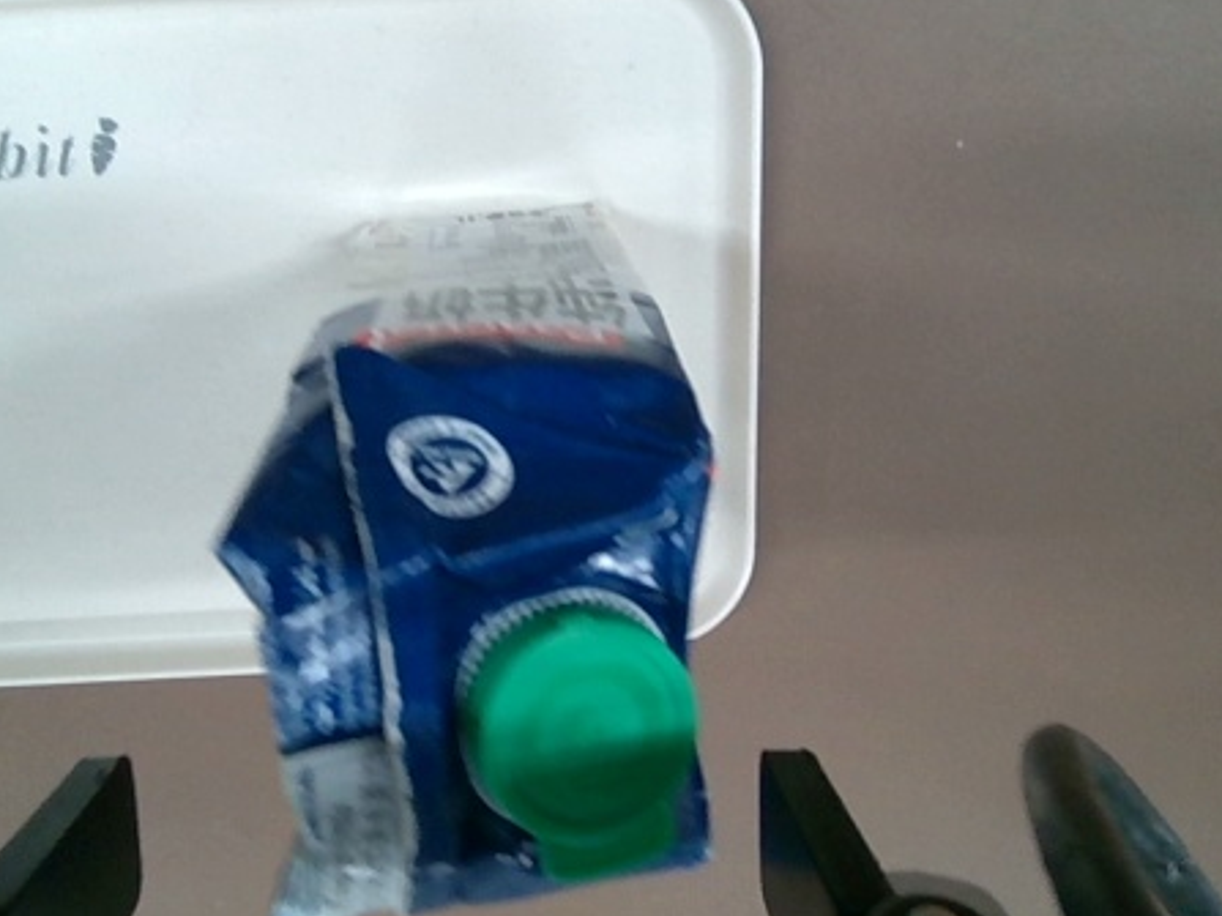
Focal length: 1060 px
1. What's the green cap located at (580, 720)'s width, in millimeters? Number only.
30
